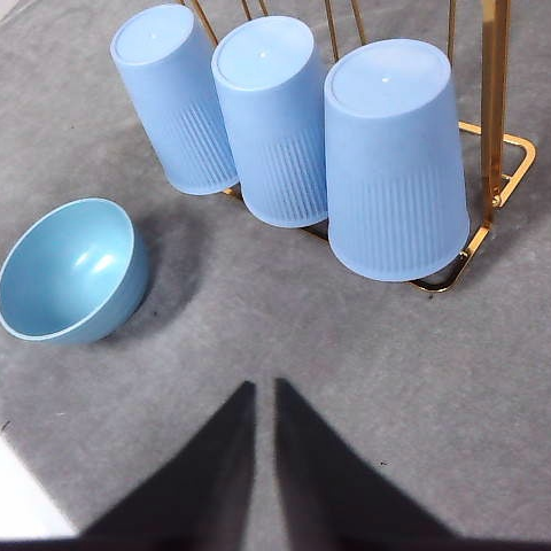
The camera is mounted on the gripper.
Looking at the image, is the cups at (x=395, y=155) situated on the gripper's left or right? right
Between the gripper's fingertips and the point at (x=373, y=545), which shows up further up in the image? the gripper's fingertips
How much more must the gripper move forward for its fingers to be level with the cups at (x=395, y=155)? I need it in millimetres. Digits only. 134
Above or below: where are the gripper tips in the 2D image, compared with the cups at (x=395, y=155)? below
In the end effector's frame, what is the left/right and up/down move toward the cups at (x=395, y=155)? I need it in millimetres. right by 59, up by 37
